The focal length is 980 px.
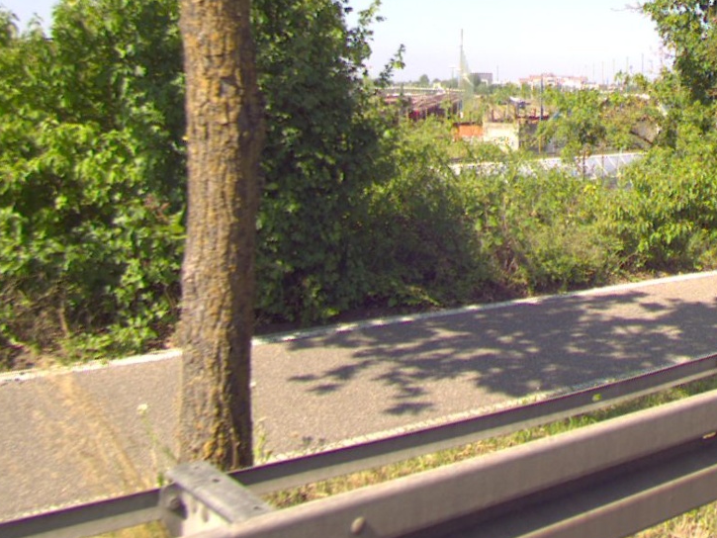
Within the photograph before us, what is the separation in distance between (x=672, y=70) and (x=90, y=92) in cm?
1018

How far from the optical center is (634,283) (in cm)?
800

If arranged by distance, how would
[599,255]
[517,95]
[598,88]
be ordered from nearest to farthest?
[599,255] < [517,95] < [598,88]

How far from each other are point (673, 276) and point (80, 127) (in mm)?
4971

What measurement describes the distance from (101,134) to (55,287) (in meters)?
0.85

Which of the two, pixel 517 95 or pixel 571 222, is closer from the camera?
pixel 571 222

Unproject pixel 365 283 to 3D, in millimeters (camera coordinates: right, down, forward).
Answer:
(68, 90, 6697)

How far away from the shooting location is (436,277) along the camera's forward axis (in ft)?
23.9

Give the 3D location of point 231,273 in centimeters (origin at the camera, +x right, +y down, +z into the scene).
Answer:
(-73, 1, 610)

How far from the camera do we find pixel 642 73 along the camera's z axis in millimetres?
14540

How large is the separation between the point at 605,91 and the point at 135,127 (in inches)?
419

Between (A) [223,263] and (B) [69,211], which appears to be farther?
(B) [69,211]

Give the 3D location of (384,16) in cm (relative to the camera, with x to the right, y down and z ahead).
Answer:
(20, -184, 734)

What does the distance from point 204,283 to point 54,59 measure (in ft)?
5.03

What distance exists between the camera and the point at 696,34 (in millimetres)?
13817

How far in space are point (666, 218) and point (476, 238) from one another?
6.94ft

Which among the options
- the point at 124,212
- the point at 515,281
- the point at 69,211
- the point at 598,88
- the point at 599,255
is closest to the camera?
the point at 124,212

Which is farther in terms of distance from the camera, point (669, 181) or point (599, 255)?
point (669, 181)

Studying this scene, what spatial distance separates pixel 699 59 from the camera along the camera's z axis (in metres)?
14.7

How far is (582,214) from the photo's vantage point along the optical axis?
28.6 ft

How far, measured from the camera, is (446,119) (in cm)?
895

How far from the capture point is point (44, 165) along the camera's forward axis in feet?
18.7

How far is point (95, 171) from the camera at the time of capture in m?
5.74
